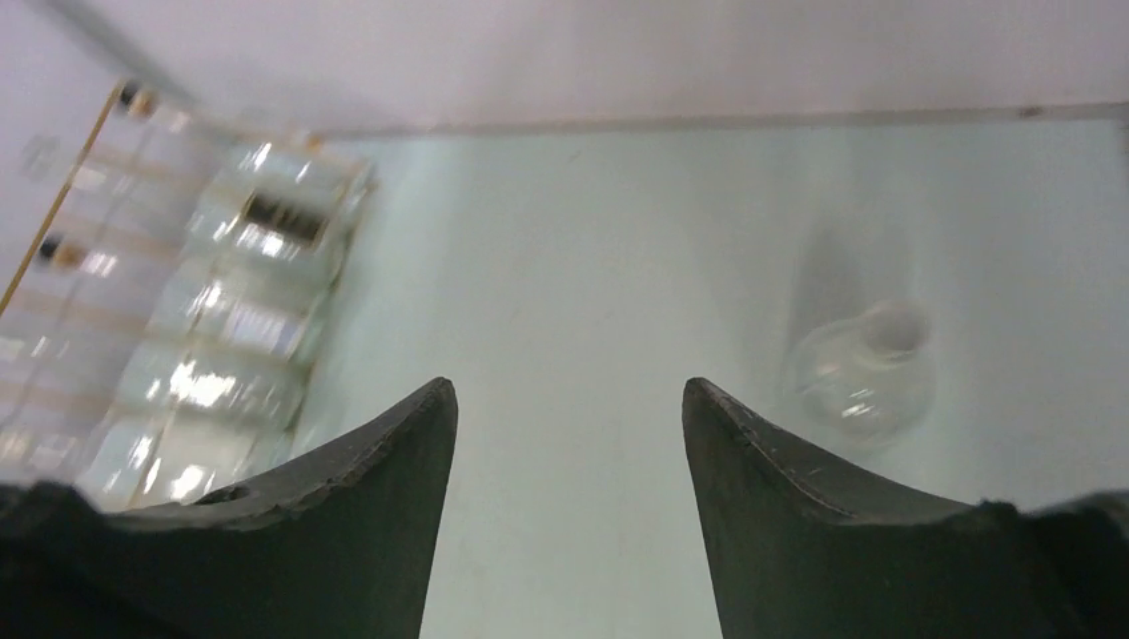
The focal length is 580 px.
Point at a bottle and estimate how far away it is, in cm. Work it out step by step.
Position in the image: (860, 380)
Edges: (798, 409), (927, 355)
Apparent size = √((927 − 798)² + (409 − 355)²) = 140 px
Actual size ≈ 12.6 cm
Depth = focal length × actual size ÷ apparent size = 580 × 12.6 ÷ 140 = 52.2 cm
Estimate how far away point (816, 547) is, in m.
0.066
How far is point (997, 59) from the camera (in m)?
0.540
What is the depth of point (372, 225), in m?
0.746
